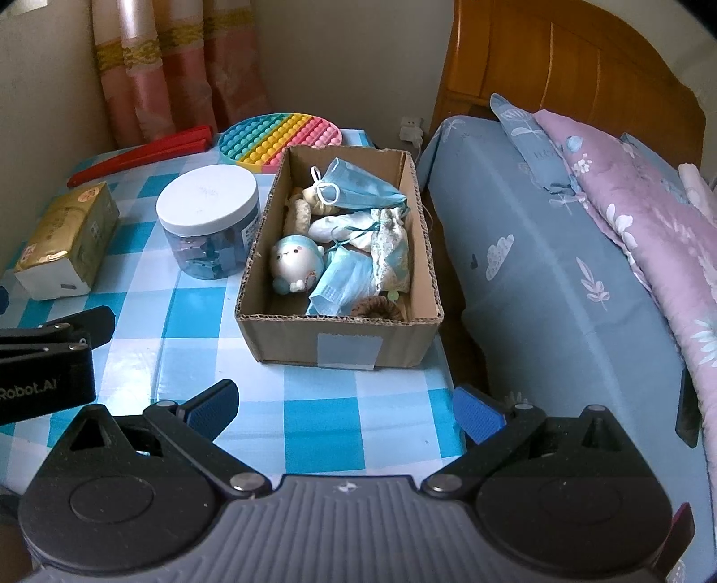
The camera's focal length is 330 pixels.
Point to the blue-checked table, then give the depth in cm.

column 314, row 416, 23.7 cm

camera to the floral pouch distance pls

26.9 cm

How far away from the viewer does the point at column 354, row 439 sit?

22.8 cm

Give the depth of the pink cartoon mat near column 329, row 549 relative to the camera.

Not found

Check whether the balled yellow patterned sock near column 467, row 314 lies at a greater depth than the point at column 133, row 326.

Can't see any balled yellow patterned sock

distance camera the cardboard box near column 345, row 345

23.0 cm

